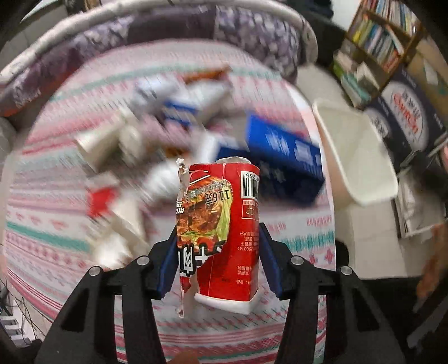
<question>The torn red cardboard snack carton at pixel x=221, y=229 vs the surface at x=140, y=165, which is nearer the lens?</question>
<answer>I'd say the torn red cardboard snack carton at pixel x=221, y=229.</answer>
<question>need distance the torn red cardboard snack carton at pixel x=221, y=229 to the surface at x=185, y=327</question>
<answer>~14.5 centimeters</answer>
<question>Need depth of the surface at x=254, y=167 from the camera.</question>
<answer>The depth is 10.1 centimeters.</answer>
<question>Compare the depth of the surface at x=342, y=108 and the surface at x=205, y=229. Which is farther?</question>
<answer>The surface at x=342, y=108, it's more distant.</answer>
